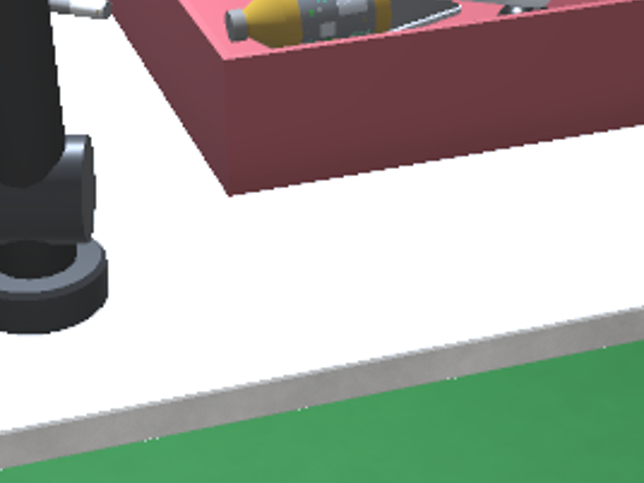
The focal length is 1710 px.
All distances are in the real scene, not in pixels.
Question: I'd like to know the distance between pixel column 63, row 460 and pixel column 152, row 25.
Answer: 0.8 m.

Question: Out of pixel column 63, row 460 and pixel column 457, row 142, which one is the farther away?
Answer: Pixel column 63, row 460.

Question: camera to pixel column 344, row 63 longer than camera to the bottle at column 313, row 13?
Answer: No.

Question: What's the 3D distance the bottle at column 313, row 13 to pixel column 138, row 109?
Answer: 0.2 m.

Question: depth from camera for pixel column 138, row 109
Answer: 1.5 m.

Question: Camera distance of pixel column 368, row 8?
Answer: 1.6 m.

Question: Along the viewing direction, how far away is pixel column 152, row 25?
Answer: 1.5 m.

Question: What is the true 3D distance from pixel column 368, row 8 to pixel column 457, row 142?
Answer: 0.2 m.

